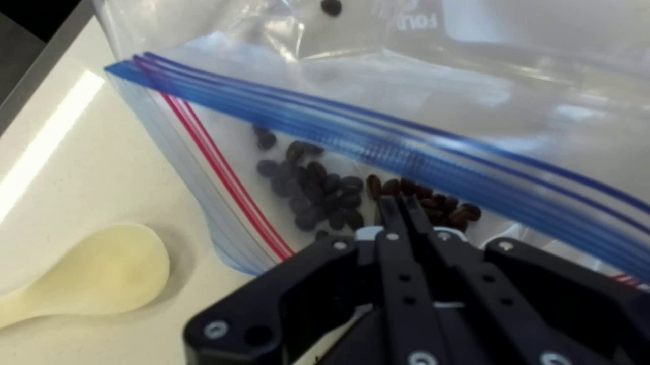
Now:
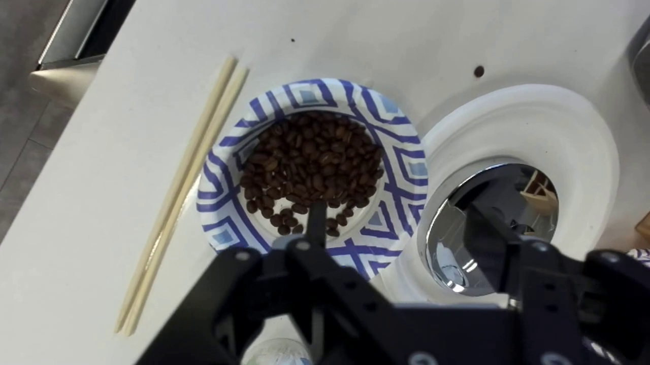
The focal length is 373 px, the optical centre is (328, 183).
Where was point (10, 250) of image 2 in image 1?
out of view
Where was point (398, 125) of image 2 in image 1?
out of view
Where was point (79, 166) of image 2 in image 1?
out of view
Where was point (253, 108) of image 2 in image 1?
out of view
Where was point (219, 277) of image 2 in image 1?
on the gripper
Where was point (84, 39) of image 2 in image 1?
out of view
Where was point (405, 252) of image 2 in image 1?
out of view
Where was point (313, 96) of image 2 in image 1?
out of view
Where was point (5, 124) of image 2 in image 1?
out of view
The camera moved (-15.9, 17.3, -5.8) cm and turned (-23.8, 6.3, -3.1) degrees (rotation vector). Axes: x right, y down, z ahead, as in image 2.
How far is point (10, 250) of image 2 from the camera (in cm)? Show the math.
Same point in image 1: out of view, so can't triangulate
Depth by eye ≈ 24.7 cm
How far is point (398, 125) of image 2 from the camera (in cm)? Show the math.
Same point in image 1: out of view, so can't triangulate
Depth by eye ≈ 23.2 cm
